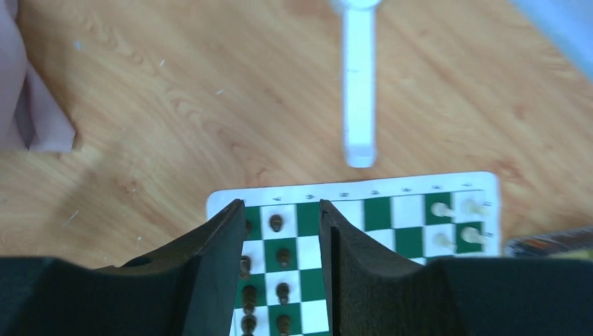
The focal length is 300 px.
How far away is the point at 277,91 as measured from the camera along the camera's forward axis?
0.323 metres

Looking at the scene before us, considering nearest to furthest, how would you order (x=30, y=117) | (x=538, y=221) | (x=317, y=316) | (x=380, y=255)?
(x=380, y=255) < (x=30, y=117) < (x=317, y=316) < (x=538, y=221)

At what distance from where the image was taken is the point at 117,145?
0.309 meters

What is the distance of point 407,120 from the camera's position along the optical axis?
0.339 meters

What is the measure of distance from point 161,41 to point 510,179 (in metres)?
0.422

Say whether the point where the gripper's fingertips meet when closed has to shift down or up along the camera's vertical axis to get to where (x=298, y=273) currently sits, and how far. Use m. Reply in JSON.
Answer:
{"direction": "down", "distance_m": 0.099}

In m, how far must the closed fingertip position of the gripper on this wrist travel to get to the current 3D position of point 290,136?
0.185

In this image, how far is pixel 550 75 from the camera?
0.354m

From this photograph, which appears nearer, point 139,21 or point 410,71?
point 139,21

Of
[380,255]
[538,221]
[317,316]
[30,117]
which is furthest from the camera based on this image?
[538,221]

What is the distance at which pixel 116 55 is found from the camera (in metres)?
0.304

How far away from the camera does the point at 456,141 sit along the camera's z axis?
1.136ft

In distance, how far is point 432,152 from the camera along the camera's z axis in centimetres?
34.4

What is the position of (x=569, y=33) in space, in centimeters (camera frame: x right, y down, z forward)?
(32.2, -15.4, 34.9)

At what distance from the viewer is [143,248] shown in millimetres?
317

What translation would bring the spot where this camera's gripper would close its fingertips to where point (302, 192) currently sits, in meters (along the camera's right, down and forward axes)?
(0.016, 0.009, 0.181)

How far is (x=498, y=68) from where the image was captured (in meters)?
0.347

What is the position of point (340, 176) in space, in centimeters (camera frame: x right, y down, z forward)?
(5.3, 1.1, 33.5)

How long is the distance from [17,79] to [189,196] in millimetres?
175

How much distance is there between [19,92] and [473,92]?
454 millimetres

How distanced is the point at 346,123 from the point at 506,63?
0.211 m

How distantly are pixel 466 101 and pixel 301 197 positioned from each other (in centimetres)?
22.1

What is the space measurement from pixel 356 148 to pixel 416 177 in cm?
8.7

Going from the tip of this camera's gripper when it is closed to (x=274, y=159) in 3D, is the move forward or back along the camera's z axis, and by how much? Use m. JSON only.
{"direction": "forward", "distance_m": 0.177}

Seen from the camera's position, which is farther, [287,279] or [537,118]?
[537,118]

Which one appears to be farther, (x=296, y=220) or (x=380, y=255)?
(x=296, y=220)

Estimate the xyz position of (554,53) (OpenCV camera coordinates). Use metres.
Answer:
(0.309, -0.134, 0.353)
